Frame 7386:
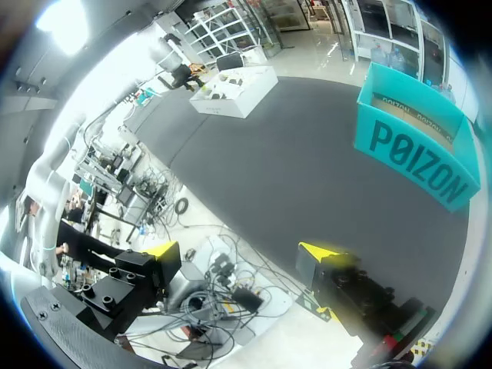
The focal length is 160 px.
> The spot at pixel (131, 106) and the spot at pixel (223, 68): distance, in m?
3.47m
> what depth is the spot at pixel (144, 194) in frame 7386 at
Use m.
1.85m
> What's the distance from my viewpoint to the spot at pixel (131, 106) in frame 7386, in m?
3.21m
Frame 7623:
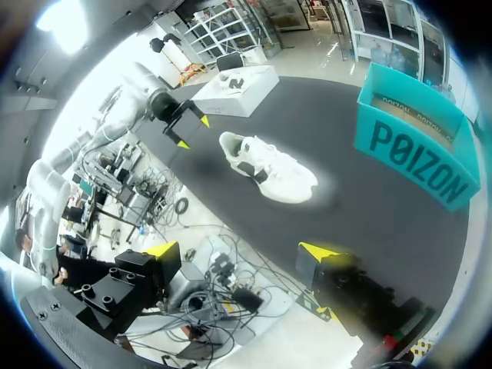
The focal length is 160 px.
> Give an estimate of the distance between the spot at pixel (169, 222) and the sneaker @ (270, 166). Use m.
1.65m
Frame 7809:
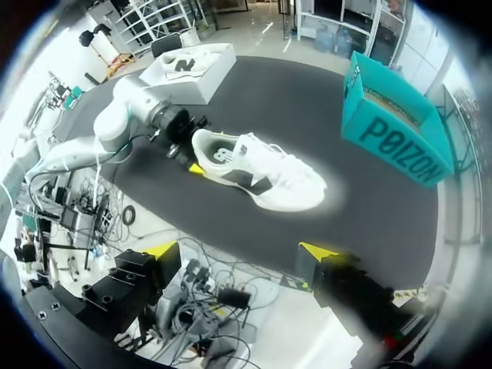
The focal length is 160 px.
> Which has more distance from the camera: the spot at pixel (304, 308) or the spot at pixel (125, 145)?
the spot at pixel (304, 308)
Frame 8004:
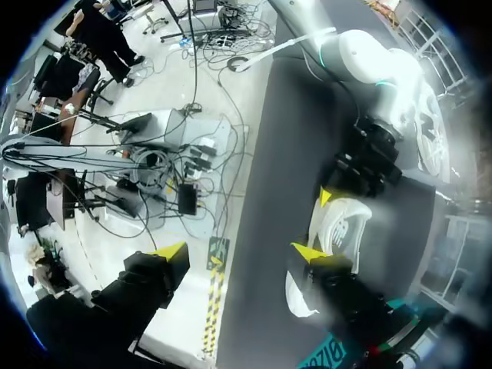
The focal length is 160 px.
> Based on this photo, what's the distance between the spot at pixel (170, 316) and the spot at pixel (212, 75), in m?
2.38m
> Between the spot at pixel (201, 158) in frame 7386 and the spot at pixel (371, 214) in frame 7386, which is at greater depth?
the spot at pixel (201, 158) in frame 7386
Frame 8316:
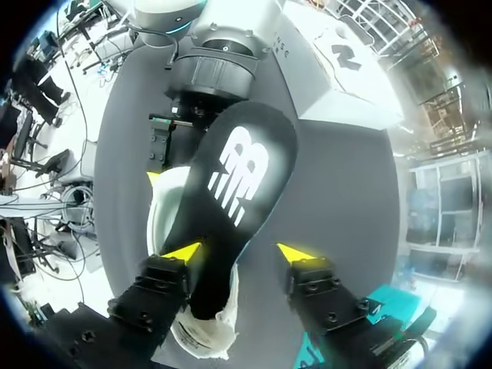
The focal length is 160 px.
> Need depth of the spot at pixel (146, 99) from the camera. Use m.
0.22m
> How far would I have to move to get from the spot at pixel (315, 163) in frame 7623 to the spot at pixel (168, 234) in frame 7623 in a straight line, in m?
1.69m
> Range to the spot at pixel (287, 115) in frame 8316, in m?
0.25m
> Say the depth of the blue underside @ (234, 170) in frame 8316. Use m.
0.10m
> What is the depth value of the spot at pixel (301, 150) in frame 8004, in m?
0.32m
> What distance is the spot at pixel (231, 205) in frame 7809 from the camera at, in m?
0.37m
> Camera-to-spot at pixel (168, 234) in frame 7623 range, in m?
1.62m
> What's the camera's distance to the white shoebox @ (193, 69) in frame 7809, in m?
0.51m
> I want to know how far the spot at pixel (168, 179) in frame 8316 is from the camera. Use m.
0.11m
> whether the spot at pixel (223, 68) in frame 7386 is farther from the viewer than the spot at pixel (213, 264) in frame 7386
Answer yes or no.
yes
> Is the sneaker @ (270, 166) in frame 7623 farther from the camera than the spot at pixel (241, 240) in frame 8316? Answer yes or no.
yes
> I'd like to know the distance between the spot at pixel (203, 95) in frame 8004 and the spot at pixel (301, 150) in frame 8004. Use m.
1.13m
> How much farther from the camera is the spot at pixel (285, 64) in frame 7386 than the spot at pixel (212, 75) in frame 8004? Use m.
1.11m
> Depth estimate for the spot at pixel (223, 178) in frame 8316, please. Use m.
0.10m
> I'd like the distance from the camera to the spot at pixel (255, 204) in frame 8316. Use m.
0.10m
